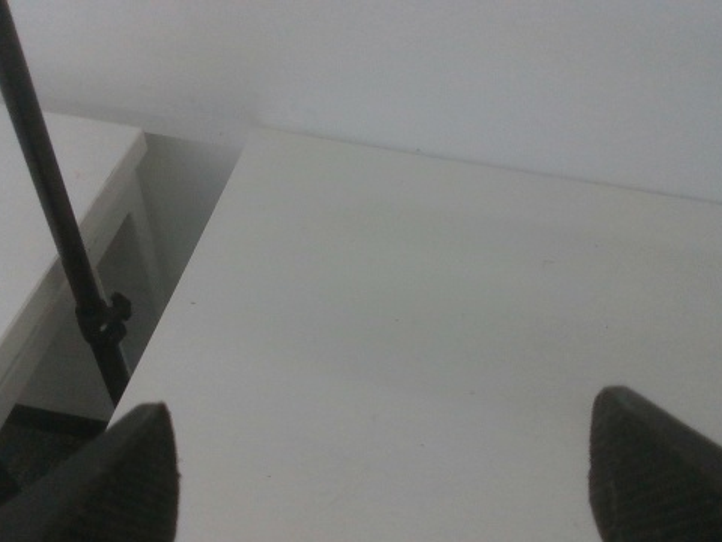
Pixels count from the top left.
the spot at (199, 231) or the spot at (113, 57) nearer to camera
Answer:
Between the spot at (199, 231) and the spot at (113, 57), the lens is nearest to the spot at (113, 57).
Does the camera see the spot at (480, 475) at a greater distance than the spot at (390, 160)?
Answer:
Nope
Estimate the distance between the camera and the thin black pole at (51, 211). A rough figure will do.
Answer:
The camera is separated from the thin black pole at (51, 211) by 47 cm.
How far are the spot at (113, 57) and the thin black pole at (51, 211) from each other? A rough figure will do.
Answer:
As the crow flies, the spot at (113, 57) to the thin black pole at (51, 211) is 24 cm.
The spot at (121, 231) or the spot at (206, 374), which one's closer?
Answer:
Between the spot at (206, 374) and the spot at (121, 231), the one more in the foreground is the spot at (206, 374).
